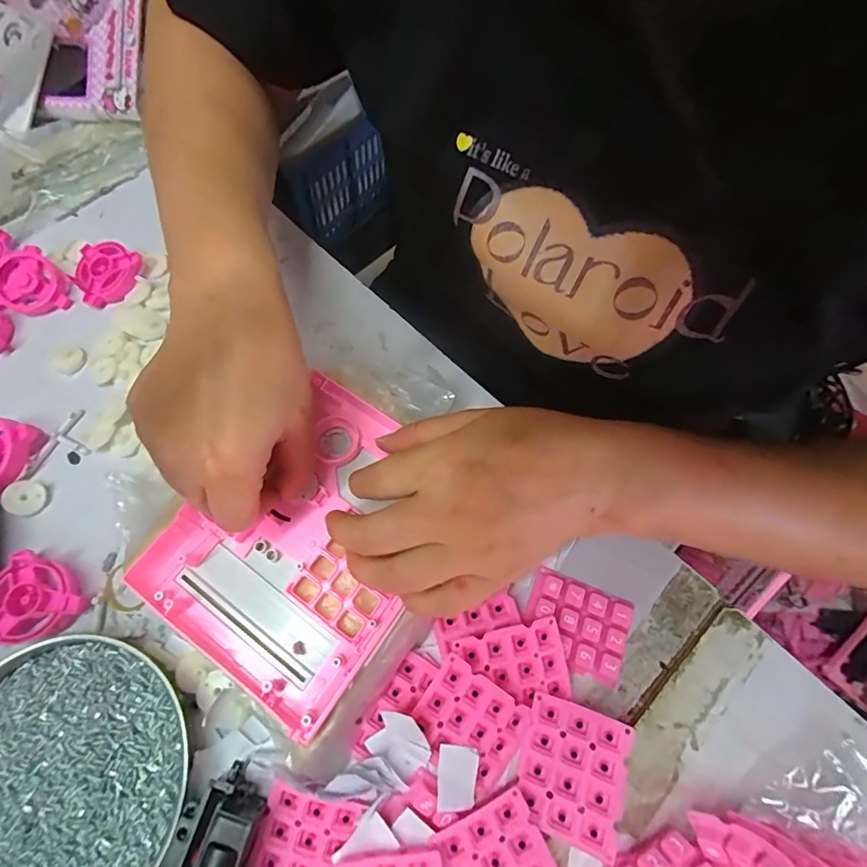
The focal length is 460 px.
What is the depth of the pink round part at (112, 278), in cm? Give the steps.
Endpoints: (73, 273), (141, 273)
Physical size ≈ 5.4 cm
Apparent size = 141 - 73 = 68 px
Distance = focal length * physical size / apparent size = 460 * 5.4 / 68 = 36.5 cm
